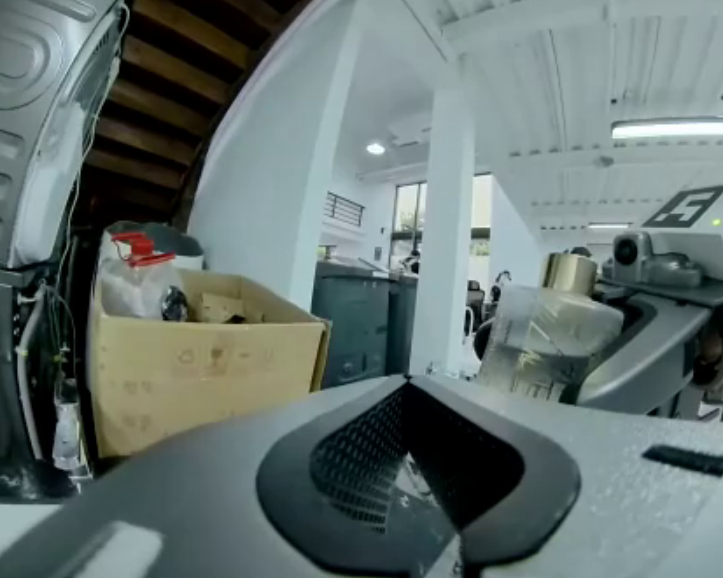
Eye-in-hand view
Of the point at [249, 198] and the point at [557, 331], the one sitting further away is the point at [249, 198].
The vector from the point at [202, 70] to the point at [366, 281] has a length of 1.7 m.
Seen from the camera, the point at [202, 70] lies at a depth of 1.3 m.
The estimated depth of the point at [415, 207] from the camera is 4.2 m.
The point at [235, 186] lies at a distance from the point at [177, 133] of about 0.8 m.
From the lens, the point at [235, 186] is about 1.5 m away.
